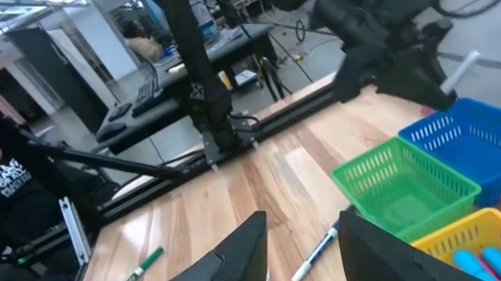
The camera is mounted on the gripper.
Does reaching the blue bin at [500, 146] mean moving the hand left or right? Answer in JSON.
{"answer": "right"}
Determine the axial distance between the fingertips and the blue bin at [500, 146]. Report lengths in millimeters. Answer in JSON.
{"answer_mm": 296}
